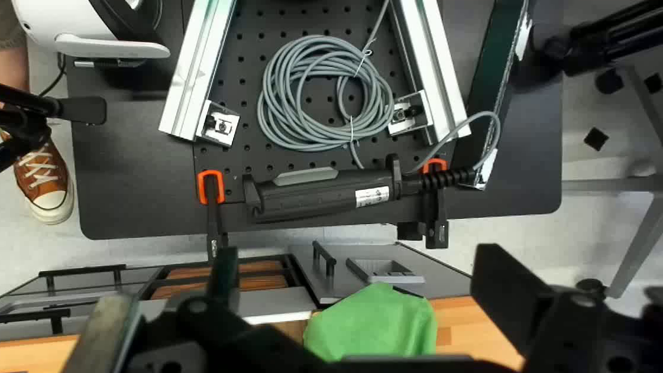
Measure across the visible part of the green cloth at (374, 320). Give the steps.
True size ~ 19.7 cm
Edges: (308, 324), (434, 317)
Size in the image = sqrt((434 - 308)**2 + (324 - 317)**2) = 126 px
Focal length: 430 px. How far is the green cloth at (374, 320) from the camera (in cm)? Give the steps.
Distance = focal length * true size / size in the image = 430 * 19.7 / 126 = 67.2 cm
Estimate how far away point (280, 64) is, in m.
0.562
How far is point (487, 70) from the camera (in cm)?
59.7
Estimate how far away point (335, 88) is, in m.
0.578
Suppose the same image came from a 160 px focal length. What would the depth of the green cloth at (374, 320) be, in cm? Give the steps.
Distance = focal length * true size / size in the image = 160 * 19.7 / 126 = 25.0 cm
